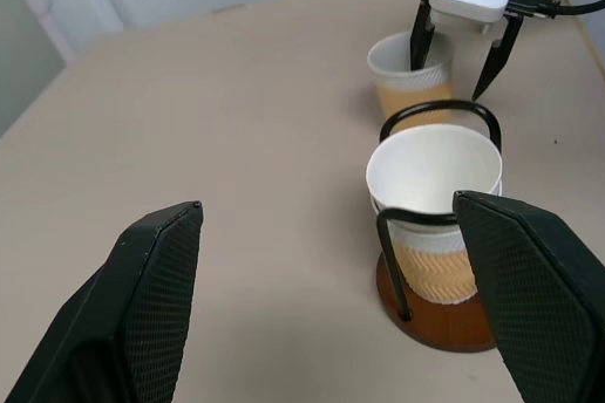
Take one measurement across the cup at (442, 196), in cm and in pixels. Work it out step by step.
Physical size ~ 13.1 cm
Opposite edges: (421, 103), (467, 299)
Size in pixels = sqrt((467 - 421)**2 + (299 - 103)**2) = 201 px
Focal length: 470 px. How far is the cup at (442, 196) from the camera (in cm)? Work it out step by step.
Distance from the camera = focal length * physical size / size in pixels = 470 * 13.1 / 201 = 30.6 cm
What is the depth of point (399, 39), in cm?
40.6
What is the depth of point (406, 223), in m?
0.230
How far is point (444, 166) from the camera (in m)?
0.280
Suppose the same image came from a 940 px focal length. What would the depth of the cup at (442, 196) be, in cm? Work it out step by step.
Distance from the camera = focal length * physical size / size in pixels = 940 * 13.1 / 201 = 61.3 cm
